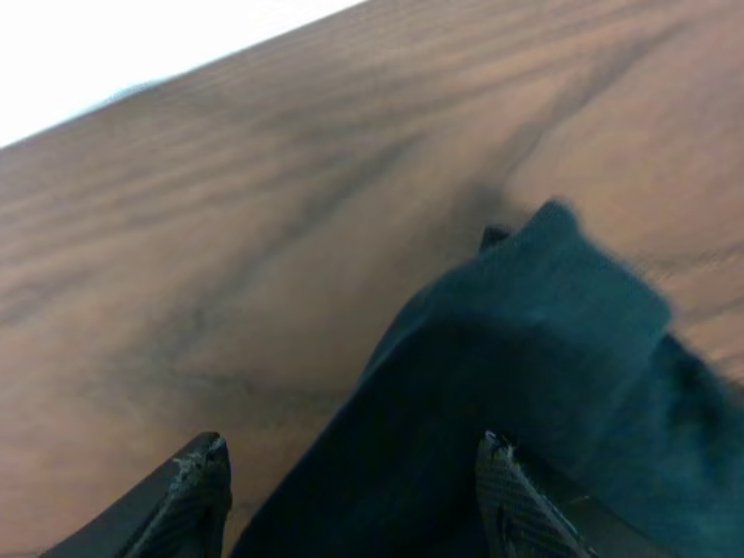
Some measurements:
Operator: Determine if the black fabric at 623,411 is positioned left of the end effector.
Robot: no
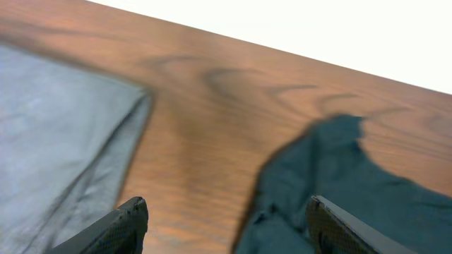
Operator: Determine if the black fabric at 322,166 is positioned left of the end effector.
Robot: no
